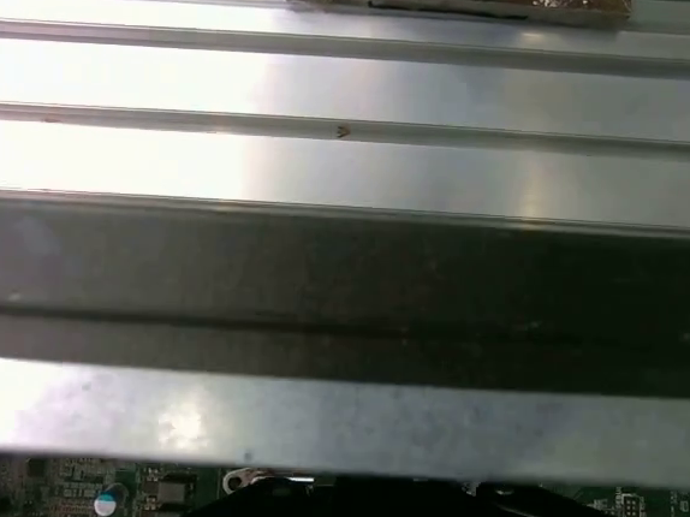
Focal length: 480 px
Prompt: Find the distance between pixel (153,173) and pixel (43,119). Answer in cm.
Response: Approximately 5.8 centimetres.

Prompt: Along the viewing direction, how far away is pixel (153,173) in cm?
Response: Approximately 21.4 centimetres.

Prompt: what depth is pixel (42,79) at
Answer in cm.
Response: Approximately 21.7 centimetres.

